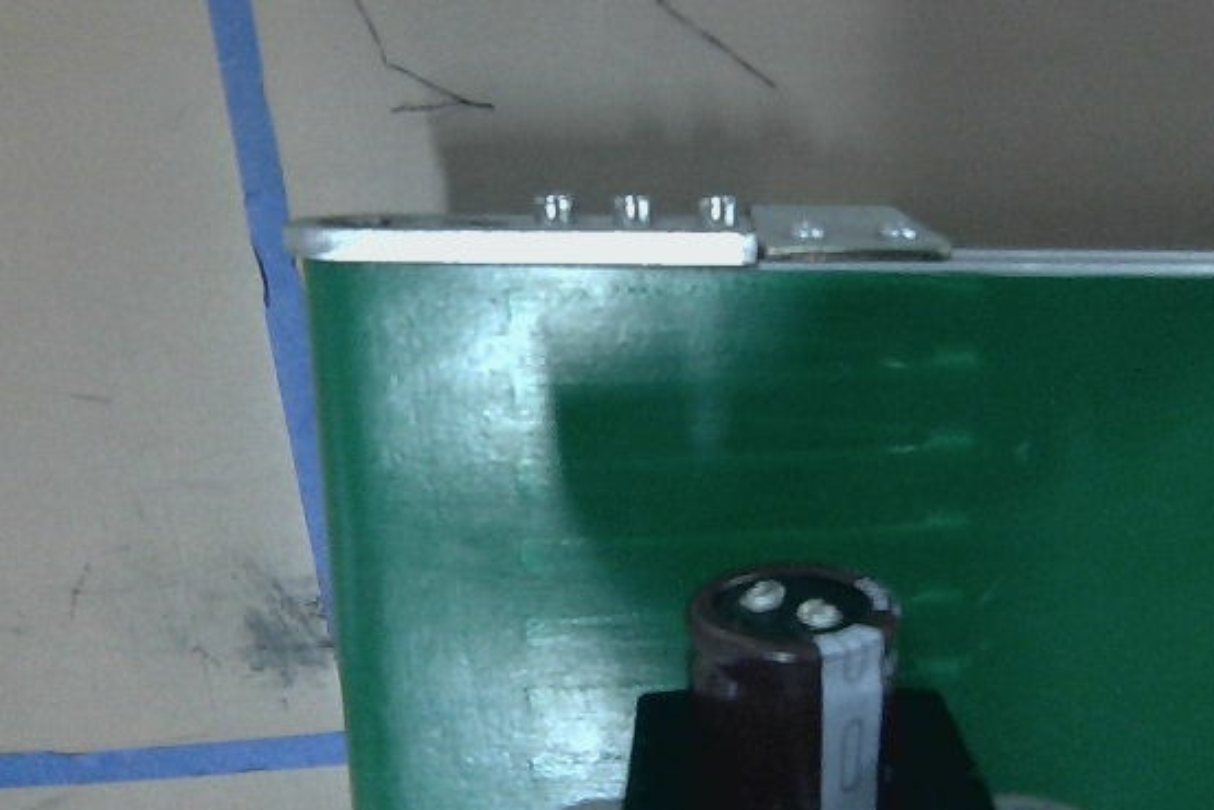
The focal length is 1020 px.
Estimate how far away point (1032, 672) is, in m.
0.190
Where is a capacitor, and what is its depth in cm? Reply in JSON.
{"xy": [793, 639], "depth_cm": 14.0}
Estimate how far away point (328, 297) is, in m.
0.175
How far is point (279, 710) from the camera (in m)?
0.276
